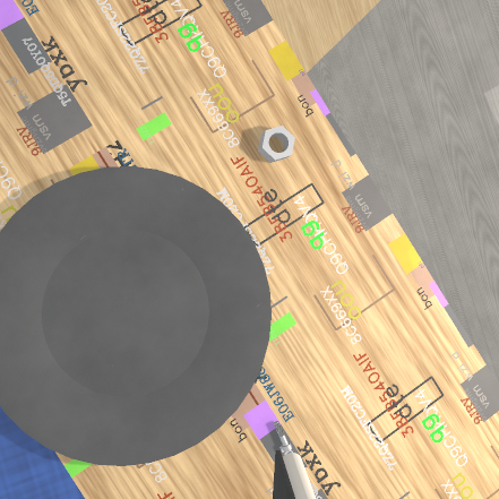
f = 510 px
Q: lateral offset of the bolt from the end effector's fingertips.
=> Right: 10 centimeters.
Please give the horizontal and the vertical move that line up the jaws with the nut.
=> Right: 11 centimeters; up: 5 centimeters.
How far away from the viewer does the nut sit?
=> 43 centimeters.
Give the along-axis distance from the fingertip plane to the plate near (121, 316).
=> 28 centimeters.
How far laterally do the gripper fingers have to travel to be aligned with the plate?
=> Left: 3 centimeters.
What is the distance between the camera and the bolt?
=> 41 centimeters.
